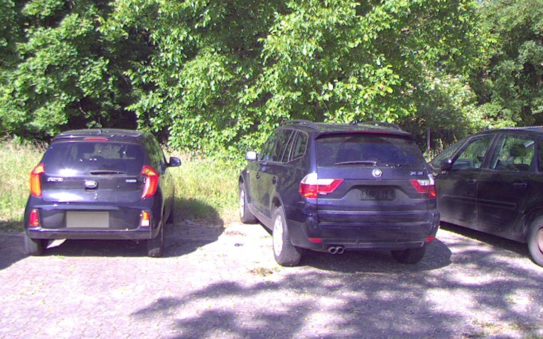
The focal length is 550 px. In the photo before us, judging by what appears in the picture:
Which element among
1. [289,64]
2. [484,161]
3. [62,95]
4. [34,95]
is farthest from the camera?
[34,95]

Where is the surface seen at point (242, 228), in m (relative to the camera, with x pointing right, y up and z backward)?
(-0.47, -0.88, -8.66)

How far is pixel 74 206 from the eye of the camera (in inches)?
241

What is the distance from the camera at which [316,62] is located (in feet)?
43.0

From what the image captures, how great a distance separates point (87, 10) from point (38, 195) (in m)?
12.9

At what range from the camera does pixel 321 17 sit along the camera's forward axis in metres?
12.1

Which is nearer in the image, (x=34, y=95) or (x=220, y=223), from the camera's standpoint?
(x=220, y=223)

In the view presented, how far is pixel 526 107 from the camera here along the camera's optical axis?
96.4 feet

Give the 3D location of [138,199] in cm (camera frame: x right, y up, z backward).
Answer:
(-155, -33, -638)

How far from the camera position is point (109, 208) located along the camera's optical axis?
6.19 metres

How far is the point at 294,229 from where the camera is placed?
235 inches

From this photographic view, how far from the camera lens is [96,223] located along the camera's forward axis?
6.38 metres

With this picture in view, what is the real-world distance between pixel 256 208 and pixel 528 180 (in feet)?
11.9

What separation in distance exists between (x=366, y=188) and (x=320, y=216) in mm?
655

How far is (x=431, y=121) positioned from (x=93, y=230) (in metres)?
21.9

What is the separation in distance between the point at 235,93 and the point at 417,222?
9.24 m

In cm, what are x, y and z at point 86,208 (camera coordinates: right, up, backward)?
(-207, -41, -611)

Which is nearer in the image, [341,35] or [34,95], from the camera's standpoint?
[341,35]

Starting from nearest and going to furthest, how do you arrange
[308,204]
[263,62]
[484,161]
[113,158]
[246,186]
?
[308,204] < [113,158] < [484,161] < [246,186] < [263,62]

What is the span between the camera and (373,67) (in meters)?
13.6

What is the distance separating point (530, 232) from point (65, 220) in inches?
223

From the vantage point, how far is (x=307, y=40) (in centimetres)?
1254

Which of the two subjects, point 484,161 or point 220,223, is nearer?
point 484,161
